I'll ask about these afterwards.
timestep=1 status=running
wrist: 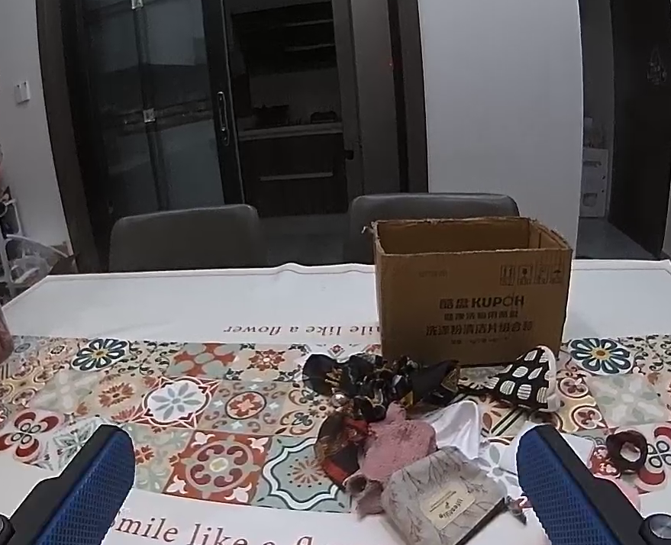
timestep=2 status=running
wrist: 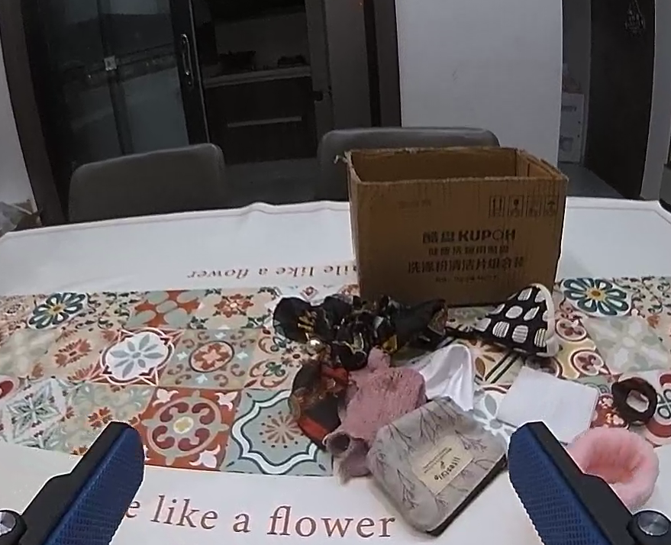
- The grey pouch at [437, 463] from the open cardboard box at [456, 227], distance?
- roughly 24.5 cm
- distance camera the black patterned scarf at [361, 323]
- roughly 43.8 cm
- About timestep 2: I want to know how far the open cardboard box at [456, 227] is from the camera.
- roughly 47.1 cm
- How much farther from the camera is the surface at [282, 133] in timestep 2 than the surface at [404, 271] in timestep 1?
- 296.0 cm
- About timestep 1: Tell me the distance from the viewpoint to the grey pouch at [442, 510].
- roughly 34.4 cm
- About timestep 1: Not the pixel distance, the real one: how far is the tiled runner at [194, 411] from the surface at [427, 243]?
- roughly 37.9 cm
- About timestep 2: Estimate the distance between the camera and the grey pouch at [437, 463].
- roughly 31.9 cm
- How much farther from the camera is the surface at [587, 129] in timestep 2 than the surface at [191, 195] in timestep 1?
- 142.8 cm
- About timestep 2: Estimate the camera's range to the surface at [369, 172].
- roughly 58.8 cm
